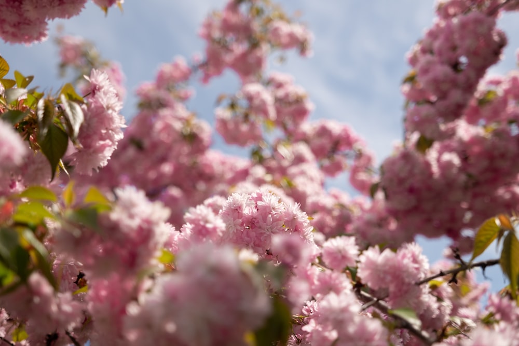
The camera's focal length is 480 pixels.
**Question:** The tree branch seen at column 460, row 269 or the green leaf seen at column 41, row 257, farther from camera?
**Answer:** the tree branch

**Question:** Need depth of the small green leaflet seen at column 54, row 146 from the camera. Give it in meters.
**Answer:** ~0.436 meters

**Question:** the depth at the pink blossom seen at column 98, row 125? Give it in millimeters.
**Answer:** ~484 millimeters

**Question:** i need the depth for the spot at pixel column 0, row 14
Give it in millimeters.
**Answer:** ~588 millimeters

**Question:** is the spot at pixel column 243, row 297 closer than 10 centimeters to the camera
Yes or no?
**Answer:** no

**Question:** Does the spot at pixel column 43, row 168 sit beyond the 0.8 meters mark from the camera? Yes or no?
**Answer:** no

